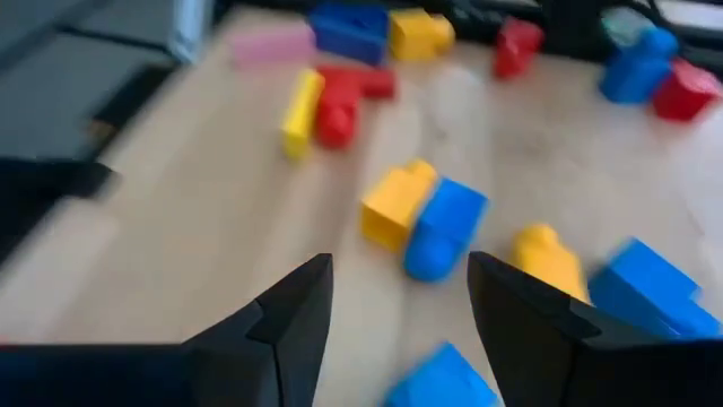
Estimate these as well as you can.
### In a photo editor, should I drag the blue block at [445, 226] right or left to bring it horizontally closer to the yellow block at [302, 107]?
left

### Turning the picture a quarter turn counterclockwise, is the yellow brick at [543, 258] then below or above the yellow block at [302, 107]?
above

